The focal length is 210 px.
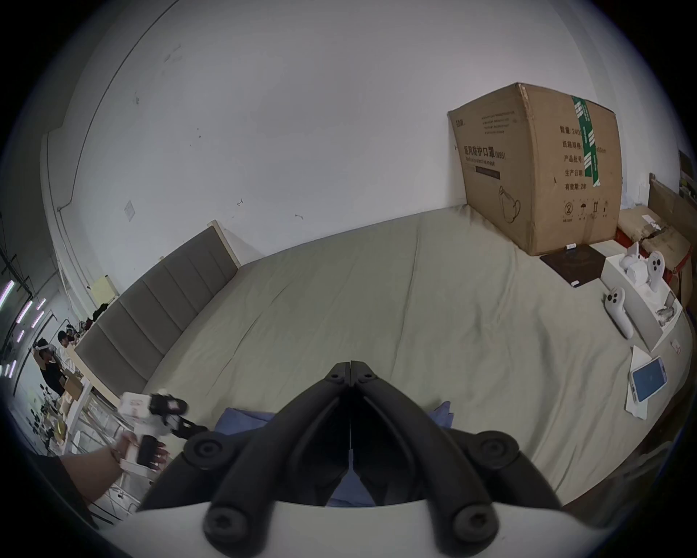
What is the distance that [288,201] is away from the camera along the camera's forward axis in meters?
1.081

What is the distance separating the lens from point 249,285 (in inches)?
37.79

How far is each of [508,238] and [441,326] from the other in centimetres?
46.4

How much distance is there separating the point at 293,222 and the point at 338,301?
741mm

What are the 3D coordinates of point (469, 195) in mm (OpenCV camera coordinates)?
(617, -426, 873)

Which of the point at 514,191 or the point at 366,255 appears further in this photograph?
the point at 366,255

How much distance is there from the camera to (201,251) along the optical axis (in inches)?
40.70

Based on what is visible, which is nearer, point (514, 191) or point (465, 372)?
point (465, 372)

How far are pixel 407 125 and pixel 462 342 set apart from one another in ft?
3.191

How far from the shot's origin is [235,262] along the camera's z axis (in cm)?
130.3

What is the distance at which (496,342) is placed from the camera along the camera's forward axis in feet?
1.035

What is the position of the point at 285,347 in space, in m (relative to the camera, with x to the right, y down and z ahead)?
(-0.165, 0.178, 0.505)

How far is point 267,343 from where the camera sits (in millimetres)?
538

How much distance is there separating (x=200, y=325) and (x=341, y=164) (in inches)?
41.08

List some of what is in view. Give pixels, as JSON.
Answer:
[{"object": "phone", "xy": [648, 378]}, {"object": "large cardboard box", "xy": [539, 166]}]

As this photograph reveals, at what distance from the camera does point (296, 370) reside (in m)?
0.430

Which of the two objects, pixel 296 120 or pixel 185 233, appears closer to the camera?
pixel 296 120

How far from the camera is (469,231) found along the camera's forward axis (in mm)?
688
